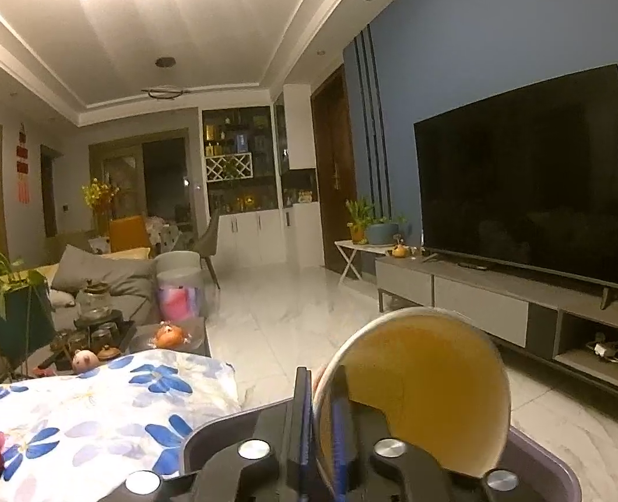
Operator: Where along the depth axis is the surface at 287,360, counting from the camera in m? No need to be exact.
Robot: The camera is separated from the surface at 287,360 by 1.8 m.
Operator: Where along the depth axis is the surface at 311,52, counting from the camera in m? No need to be exact.
Robot: The camera is separated from the surface at 311,52 by 3.4 m.
Operator: Where along the depth axis is the surface at 333,181, counting from the camera in m? No need to be exact.
Robot: The camera is separated from the surface at 333,181 by 4.2 m.
Operator: Where along the depth axis is the surface at 74,480, counting from the camera in m? No need to be exact.
Robot: The camera is separated from the surface at 74,480 by 0.2 m.
Operator: Where along the depth axis is the surface at 585,448, counting from the camera in m? No need to be exact.
Robot: The camera is separated from the surface at 585,448 by 0.8 m.
Operator: Where along the depth axis is the surface at 98,106, counting from the camera in m? No need to be exact.
Robot: The camera is separated from the surface at 98,106 by 4.1 m.
Operator: If I drew a straight line from the surface at 333,181 to the paper cup located at 418,389, how long would it be in m? No need to be exact.
Robot: The distance from the surface at 333,181 to the paper cup located at 418,389 is 4.2 m.
Operator: I want the one farther from the camera, the surface at 284,465 or the paper cup located at 418,389.
Robot: Ranking the surface at 284,465 and the paper cup located at 418,389 by depth, the farther comes out as the paper cup located at 418,389.
